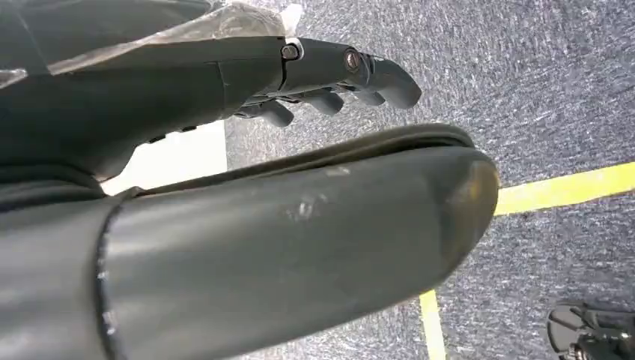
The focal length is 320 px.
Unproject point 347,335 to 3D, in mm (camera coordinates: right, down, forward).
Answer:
(60, 388, 806)

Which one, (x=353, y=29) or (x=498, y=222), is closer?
(x=498, y=222)

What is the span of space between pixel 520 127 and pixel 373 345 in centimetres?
55.4

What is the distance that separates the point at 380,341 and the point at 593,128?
1.878 ft

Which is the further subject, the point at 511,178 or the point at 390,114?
the point at 390,114

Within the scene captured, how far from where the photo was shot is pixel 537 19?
0.467m

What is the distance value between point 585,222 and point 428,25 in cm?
42.6

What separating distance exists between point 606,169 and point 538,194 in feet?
0.281

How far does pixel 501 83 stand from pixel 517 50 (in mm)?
52

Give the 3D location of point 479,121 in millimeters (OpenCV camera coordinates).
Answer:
(263, -102, 537)

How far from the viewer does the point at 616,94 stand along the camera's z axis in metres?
0.401

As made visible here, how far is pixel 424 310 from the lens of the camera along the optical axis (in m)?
0.631

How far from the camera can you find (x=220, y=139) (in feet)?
4.631

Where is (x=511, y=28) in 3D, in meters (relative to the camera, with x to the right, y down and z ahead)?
(0.293, -0.238, 0.495)

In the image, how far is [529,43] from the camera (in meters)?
0.475

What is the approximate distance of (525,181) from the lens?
19.09 inches

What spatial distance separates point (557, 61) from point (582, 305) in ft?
1.107

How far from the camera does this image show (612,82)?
40.4cm

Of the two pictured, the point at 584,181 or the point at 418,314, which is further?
the point at 418,314

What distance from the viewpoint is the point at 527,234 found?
0.483m

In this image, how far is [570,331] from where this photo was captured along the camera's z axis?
428mm
